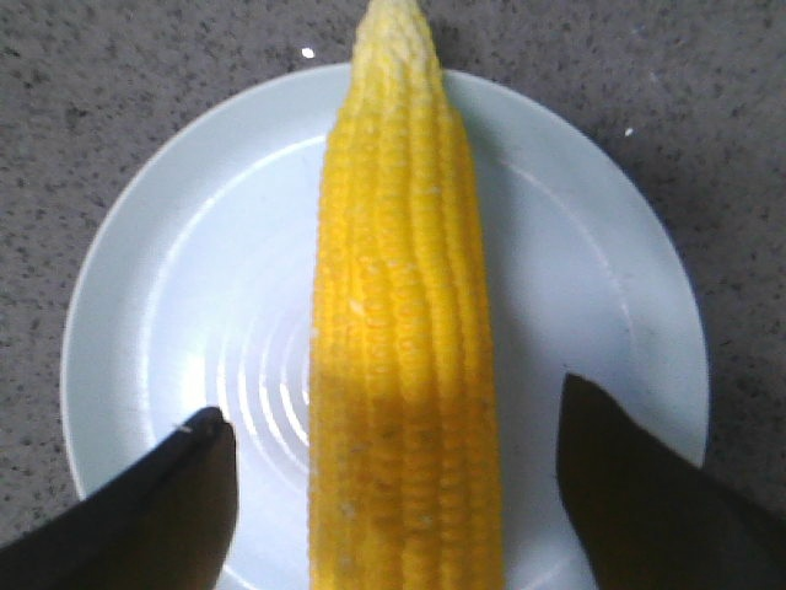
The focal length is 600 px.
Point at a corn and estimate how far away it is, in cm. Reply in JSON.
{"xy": [405, 500], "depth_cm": 13.6}
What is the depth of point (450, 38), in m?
0.193
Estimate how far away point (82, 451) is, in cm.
18.0
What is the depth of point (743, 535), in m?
0.069
